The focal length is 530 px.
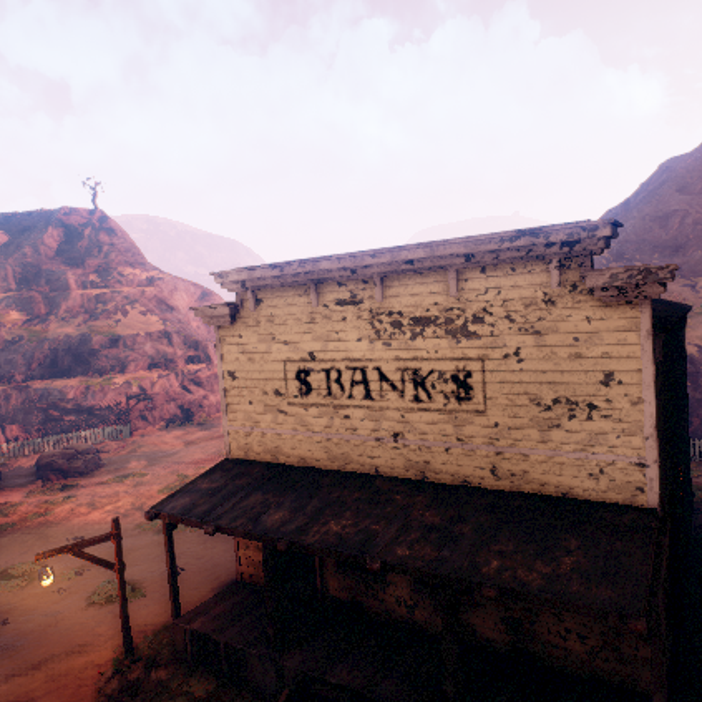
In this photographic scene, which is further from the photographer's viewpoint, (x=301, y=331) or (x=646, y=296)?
(x=301, y=331)

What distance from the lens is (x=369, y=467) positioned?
1150 cm

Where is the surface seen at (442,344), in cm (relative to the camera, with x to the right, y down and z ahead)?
(181, -13, 1014)

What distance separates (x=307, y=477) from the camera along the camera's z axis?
39.5 ft

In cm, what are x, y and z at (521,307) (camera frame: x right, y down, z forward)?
(306, -77, 913)

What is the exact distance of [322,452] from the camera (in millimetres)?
12232

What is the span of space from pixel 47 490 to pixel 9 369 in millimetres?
19862

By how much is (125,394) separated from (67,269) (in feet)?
79.1

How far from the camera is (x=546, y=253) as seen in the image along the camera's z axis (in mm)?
8583

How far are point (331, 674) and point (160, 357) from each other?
3875cm

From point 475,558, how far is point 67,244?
211 feet

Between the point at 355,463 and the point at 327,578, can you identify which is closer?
the point at 355,463

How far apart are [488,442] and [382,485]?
96.4 inches

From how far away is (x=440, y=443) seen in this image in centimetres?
1038

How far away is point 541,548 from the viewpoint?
26.1 feet

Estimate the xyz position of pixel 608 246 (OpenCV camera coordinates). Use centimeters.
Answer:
(423, -171, 826)

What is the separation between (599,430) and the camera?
856 cm

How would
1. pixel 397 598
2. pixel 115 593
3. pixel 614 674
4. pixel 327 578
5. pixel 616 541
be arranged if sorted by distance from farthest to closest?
pixel 115 593 > pixel 327 578 > pixel 397 598 > pixel 614 674 > pixel 616 541

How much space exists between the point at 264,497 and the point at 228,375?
3.53 meters

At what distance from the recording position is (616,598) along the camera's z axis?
6714mm

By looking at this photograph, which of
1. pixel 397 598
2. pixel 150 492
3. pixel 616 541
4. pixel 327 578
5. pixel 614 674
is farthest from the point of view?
pixel 150 492

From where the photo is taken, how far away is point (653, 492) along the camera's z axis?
8150mm

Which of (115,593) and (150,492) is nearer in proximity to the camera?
(115,593)
